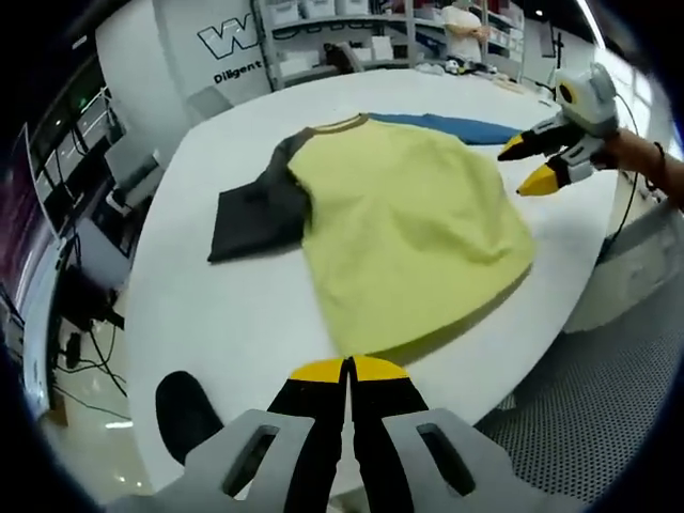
Question: From where the camera is, is the spot at column 271, row 161 the more distant one compared to the spot at column 254, row 239? Write 1 for yes and 0 for no.
Answer: 1

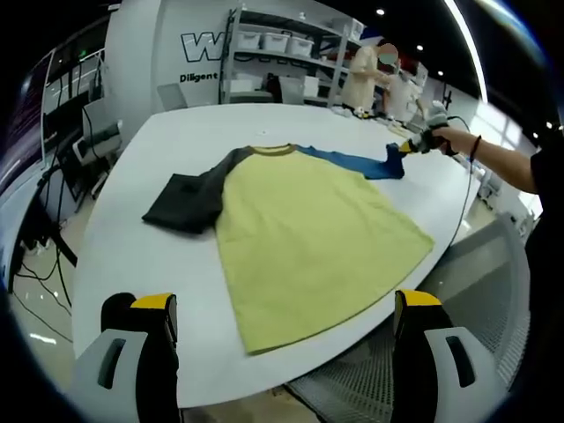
Question: From where the camera is, is the spot at column 267, row 292 the more distant one compared to the spot at column 194, row 86? Write 1 for yes and 0 for no.
Answer: 0

